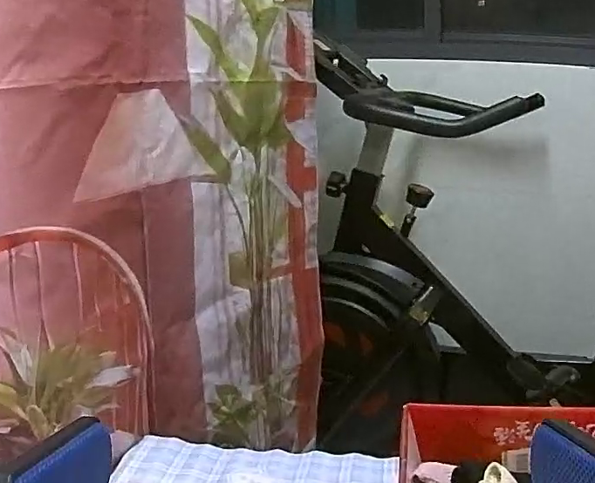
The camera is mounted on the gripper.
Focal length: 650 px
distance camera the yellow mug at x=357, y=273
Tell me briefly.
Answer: I don't see a yellow mug.
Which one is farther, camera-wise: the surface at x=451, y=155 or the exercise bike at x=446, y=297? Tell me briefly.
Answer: The surface at x=451, y=155 is more distant.
